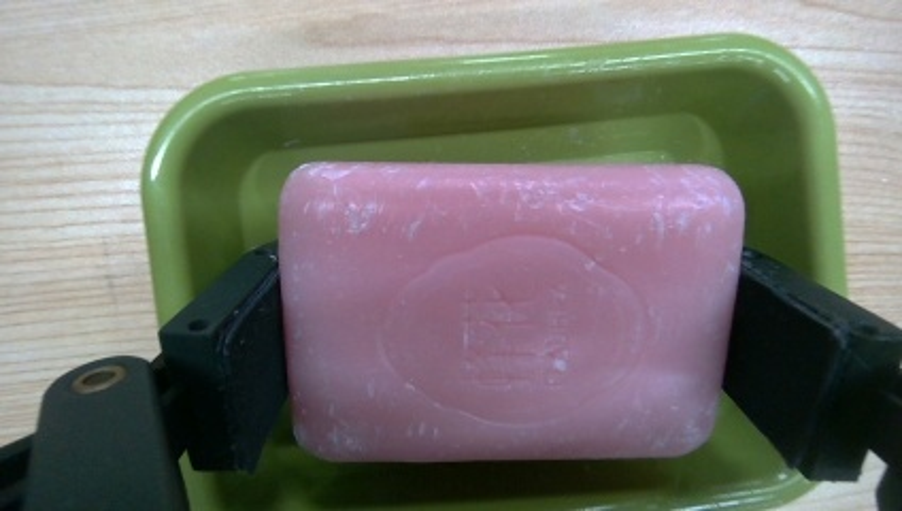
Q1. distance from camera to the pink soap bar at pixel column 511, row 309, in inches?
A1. 2.9 inches from the camera.

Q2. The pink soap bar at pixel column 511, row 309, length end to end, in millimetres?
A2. Approximately 73 millimetres.

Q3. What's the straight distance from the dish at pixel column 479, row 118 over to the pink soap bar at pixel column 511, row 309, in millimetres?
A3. roughly 44 millimetres

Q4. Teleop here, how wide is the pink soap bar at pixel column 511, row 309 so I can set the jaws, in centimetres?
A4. 4.8 centimetres wide.

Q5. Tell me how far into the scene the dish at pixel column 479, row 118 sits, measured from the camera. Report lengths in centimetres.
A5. Its depth is about 9.6 centimetres.

